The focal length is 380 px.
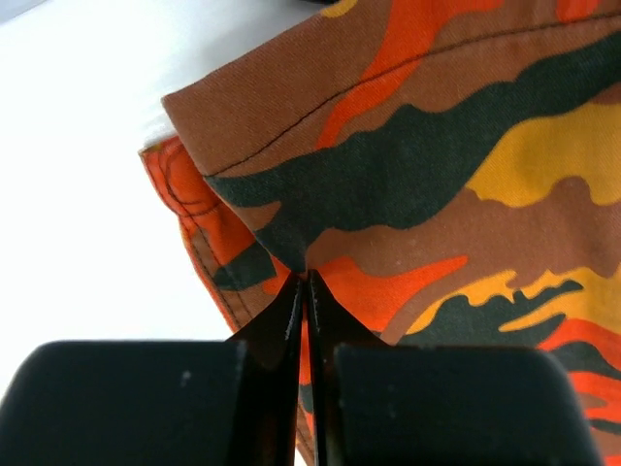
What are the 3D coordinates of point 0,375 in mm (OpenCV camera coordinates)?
(-140, 63, 170)

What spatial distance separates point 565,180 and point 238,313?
0.133 metres

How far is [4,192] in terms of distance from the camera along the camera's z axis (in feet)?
0.457

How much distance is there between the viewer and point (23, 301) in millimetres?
157

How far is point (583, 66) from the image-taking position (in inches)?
4.55

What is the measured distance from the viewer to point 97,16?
12.1 cm

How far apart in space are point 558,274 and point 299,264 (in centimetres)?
10.3

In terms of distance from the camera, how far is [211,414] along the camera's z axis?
31mm

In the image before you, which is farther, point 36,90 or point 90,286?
point 90,286

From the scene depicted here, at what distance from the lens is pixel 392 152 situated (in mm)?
126

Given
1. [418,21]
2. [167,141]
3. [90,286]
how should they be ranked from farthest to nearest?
[90,286]
[167,141]
[418,21]

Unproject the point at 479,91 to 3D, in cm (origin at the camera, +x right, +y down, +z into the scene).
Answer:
(5.3, -4.5, 11.9)

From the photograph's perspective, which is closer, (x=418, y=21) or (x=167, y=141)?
(x=418, y=21)

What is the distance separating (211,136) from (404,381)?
4.07 inches

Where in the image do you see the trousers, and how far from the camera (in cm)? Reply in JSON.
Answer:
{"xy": [437, 165], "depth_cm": 12.9}

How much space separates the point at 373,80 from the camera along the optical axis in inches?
4.58

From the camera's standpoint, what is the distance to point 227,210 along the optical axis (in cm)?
13.7

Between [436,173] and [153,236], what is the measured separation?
0.109m
